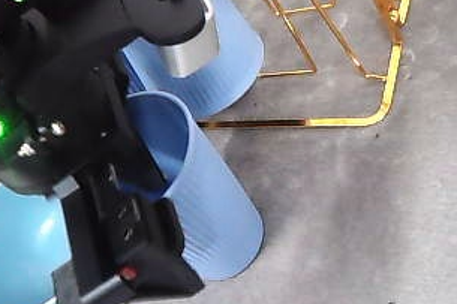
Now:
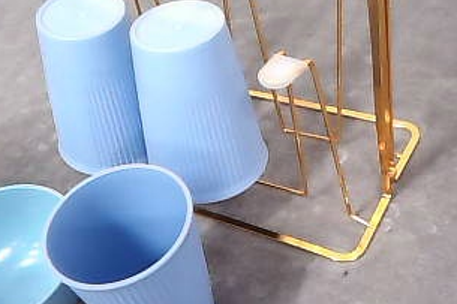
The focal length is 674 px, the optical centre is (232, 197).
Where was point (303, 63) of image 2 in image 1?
out of view
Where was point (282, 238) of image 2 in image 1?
[305, 123]
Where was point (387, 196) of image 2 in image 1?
[398, 44]
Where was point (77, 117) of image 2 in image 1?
hidden
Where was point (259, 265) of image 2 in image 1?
[290, 157]
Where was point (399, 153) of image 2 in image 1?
out of view
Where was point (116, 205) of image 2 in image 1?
hidden
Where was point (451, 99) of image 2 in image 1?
out of view
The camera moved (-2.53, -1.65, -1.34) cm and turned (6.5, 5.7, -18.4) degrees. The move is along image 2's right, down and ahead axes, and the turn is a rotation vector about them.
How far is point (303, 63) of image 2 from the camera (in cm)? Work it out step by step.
Same point in image 1: out of view, so can't triangulate
Depth ≈ 34.9 cm
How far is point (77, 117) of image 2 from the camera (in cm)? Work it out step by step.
Same point in image 1: hidden, so can't triangulate
Depth ≈ 43.7 cm
